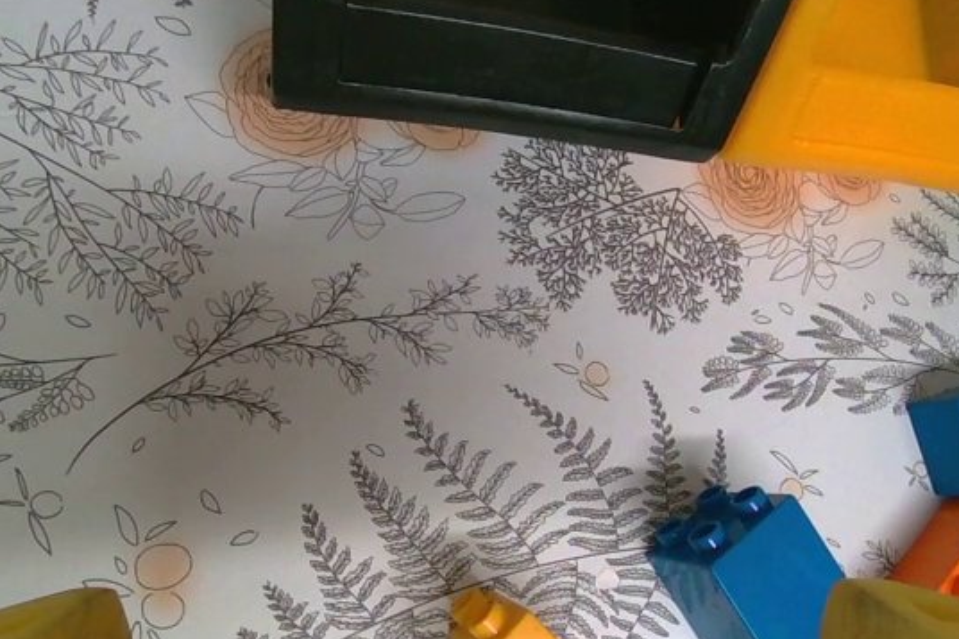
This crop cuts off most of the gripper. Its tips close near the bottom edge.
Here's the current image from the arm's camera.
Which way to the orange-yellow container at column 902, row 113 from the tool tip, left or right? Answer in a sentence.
In the photo, the orange-yellow container at column 902, row 113 is found to the right of the gripper.

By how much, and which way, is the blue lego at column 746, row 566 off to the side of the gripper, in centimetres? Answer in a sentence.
I need to move sideways to line up with the blue lego at column 746, row 566, and the move is 6.9 cm right.

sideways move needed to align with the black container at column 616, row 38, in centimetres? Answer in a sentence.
Measured left/right from the fingertips, the black container at column 616, row 38 sits 3.6 cm right.

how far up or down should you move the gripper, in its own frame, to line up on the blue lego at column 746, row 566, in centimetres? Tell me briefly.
Move 4.9 cm down.

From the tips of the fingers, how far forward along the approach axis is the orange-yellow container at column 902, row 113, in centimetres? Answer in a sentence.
The axial distance from the jaws to the orange-yellow container at column 902, row 113 is 13.6 cm.

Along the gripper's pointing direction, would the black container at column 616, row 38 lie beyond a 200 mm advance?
no

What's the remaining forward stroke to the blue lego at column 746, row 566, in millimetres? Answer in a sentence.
The fingertips would draw level with the blue lego at column 746, row 566 after a forward move of 63 mm.

